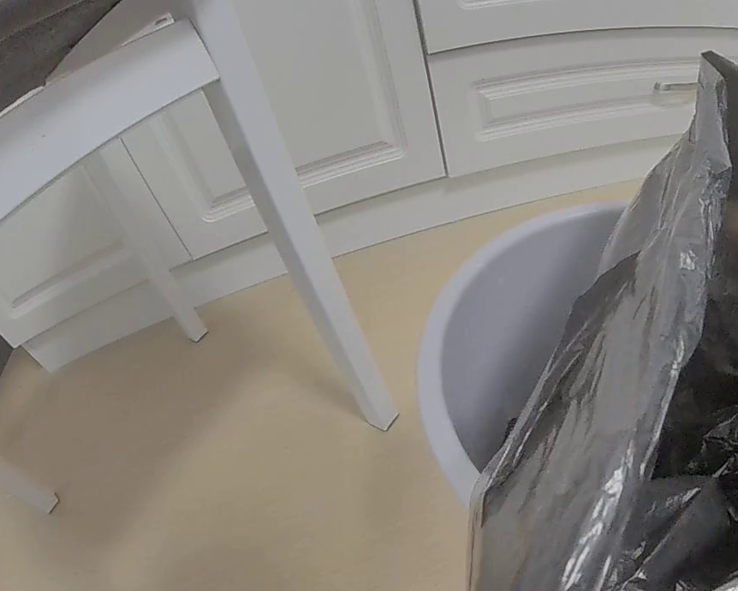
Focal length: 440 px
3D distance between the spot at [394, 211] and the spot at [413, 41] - 24.8 centimeters.
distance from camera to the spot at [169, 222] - 64.9 centimeters.
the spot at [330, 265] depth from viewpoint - 34.0 centimeters.
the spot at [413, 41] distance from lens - 54.5 centimeters.
